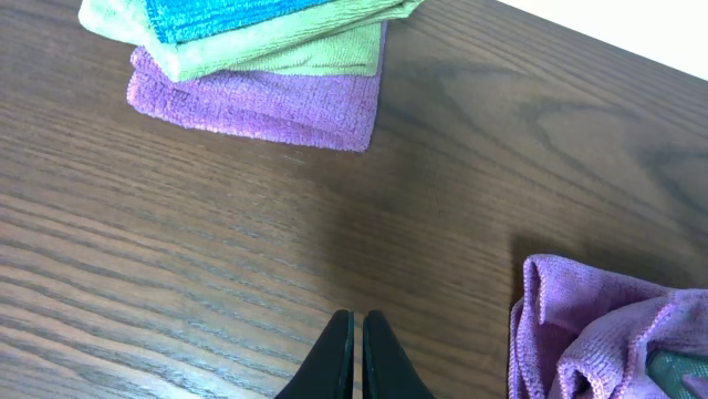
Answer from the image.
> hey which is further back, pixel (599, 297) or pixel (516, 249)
Pixel (516, 249)
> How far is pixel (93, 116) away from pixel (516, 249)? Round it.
29 centimeters
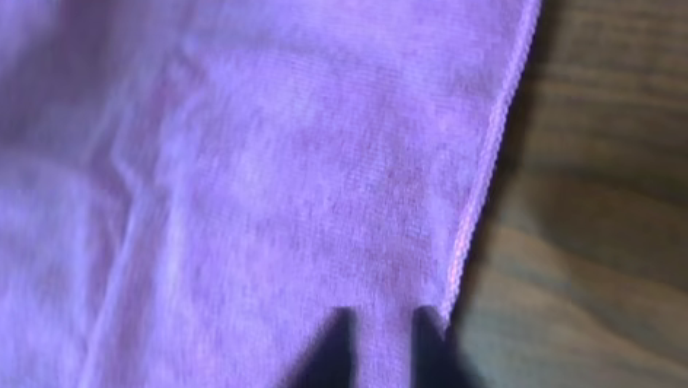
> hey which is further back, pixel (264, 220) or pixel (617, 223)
Pixel (264, 220)
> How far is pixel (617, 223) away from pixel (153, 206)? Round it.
19 centimeters
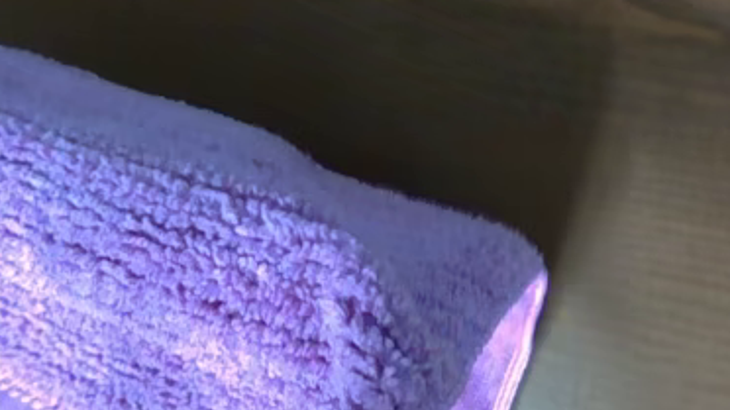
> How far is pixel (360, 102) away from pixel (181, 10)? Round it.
8 centimeters
